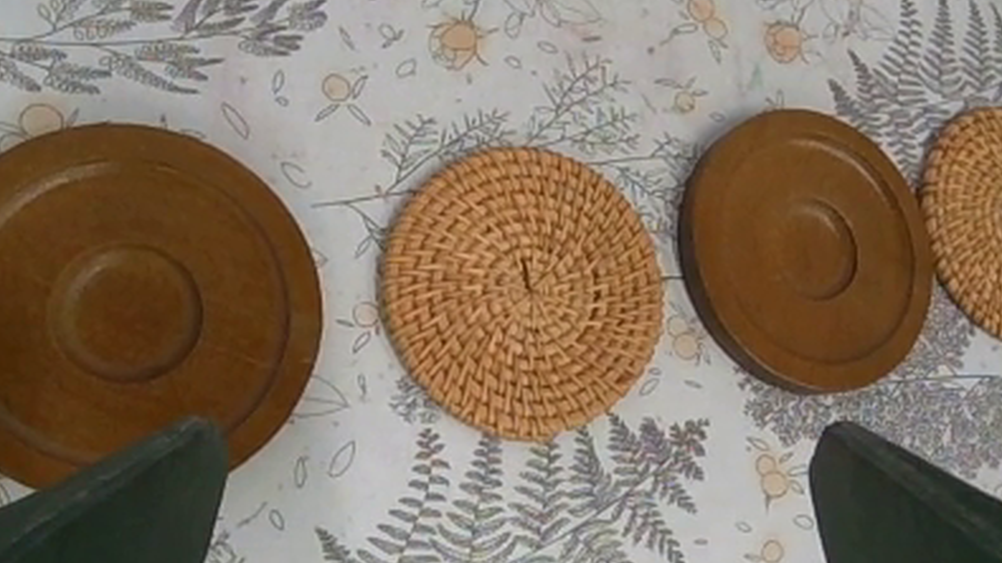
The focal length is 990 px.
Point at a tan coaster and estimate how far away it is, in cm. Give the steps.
Location: (518, 267)
Edge pixels: (421, 190), (623, 392)
Apparent span = √((623 - 421)² + (392 - 190)²) = 286 px
Actual span ≈ 9.5 cm
Distance = focal length × actual span / apparent span = 990 × 9.5 / 286 = 32.9 cm
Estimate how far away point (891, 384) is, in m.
0.38
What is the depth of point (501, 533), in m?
0.32
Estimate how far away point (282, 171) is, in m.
0.31
